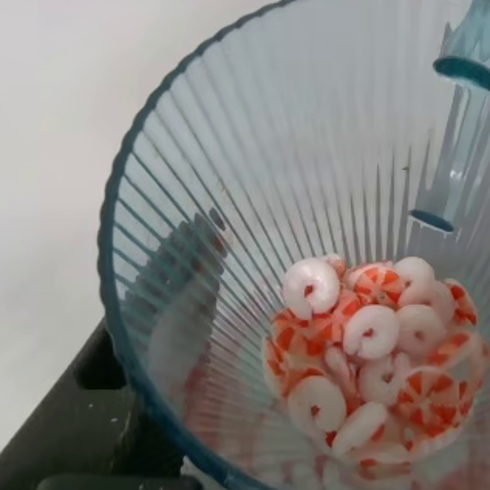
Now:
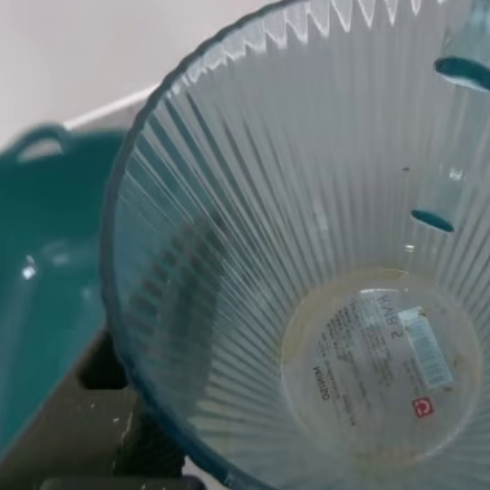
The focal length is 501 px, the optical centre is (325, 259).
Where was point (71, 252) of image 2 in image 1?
out of view
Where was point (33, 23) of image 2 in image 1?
[44, 368]
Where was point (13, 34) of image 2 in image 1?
[29, 382]
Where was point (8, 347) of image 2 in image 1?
out of view
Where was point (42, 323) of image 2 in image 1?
out of view
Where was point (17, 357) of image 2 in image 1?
out of view
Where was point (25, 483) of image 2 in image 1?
on the gripper
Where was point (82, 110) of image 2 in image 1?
hidden
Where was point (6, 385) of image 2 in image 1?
out of view
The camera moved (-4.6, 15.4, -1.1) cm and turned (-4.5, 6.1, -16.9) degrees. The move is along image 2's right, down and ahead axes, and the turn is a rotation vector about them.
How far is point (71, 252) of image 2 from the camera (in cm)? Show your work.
Same point in image 1: out of view, so can't triangulate
Depth: about 36.0 cm
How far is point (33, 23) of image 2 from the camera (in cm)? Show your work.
Same point in image 1: (44, 368)
Lens distortion: small
With the camera's turn undone = (44, 368) rotated by (4.5, -6.1, 16.9) degrees = (-43, 235)
Shift in y = 235 - 23 = 212 px
Pixels from centre = 235 - 259 = -24 px
Depth = (focal length * move down - pixels from centre * move ahead) / shift = (501 * 15.4 - (-24) * (-1.1)) / 212 = (7715.4 - 26.4) / 212 = 7689 / 212 = 36.3 cm
